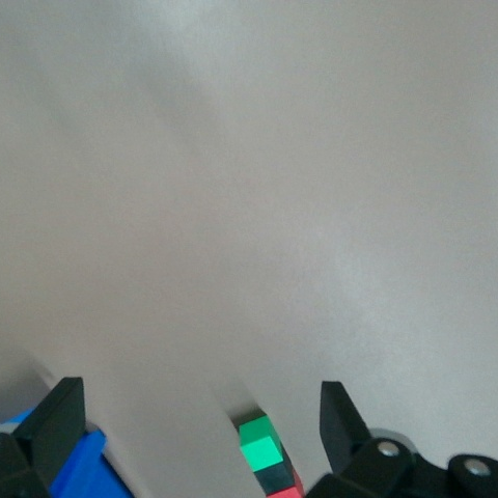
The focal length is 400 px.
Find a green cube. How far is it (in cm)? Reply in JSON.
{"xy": [260, 446], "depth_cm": 41.1}
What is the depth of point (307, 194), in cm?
37.7
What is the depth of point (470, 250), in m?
0.391
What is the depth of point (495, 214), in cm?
38.0
